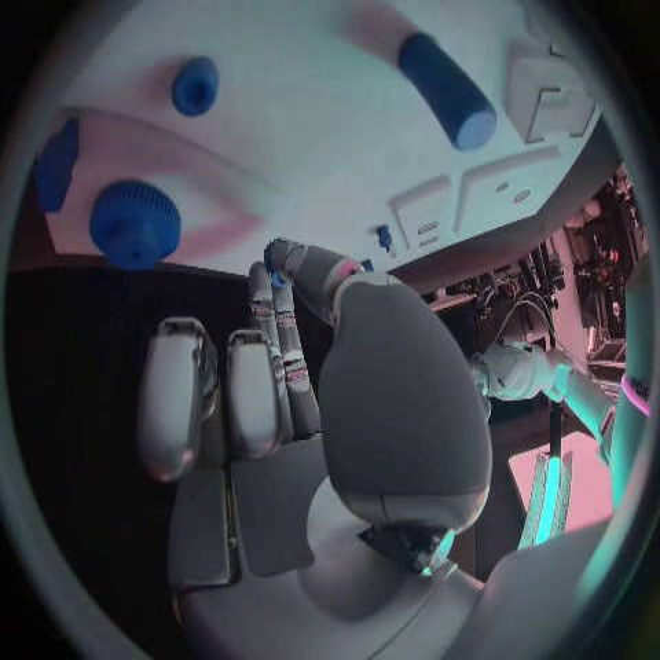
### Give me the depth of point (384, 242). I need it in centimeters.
17.1 cm.

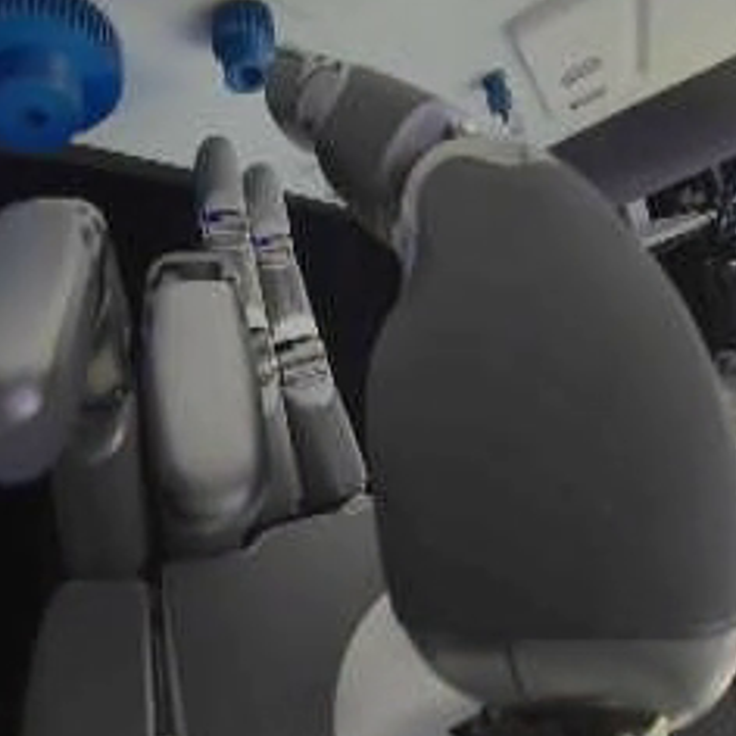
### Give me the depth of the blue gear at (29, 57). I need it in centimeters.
8.5 cm.

